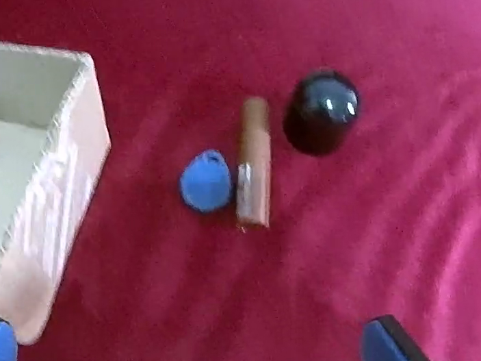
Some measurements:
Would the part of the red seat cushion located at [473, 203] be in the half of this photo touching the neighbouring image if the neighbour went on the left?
no

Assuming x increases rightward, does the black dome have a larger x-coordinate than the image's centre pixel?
yes

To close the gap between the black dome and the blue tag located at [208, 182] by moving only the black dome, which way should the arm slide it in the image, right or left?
left

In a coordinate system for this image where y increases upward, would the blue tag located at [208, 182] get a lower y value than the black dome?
yes

